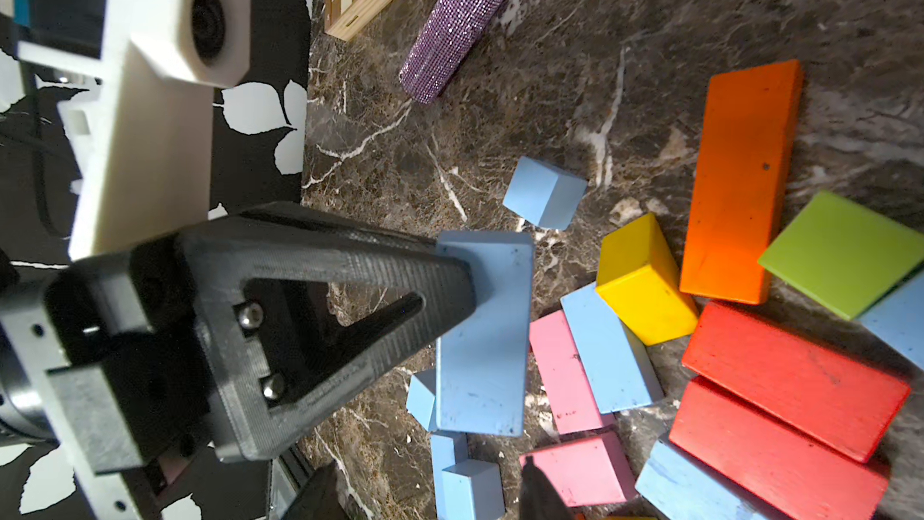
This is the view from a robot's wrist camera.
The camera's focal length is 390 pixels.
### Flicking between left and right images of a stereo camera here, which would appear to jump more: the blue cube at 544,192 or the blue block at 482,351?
the blue block

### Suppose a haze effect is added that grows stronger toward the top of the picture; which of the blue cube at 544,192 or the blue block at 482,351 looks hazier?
the blue cube

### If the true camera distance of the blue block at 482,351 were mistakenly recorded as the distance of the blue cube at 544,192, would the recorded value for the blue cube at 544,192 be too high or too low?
too low

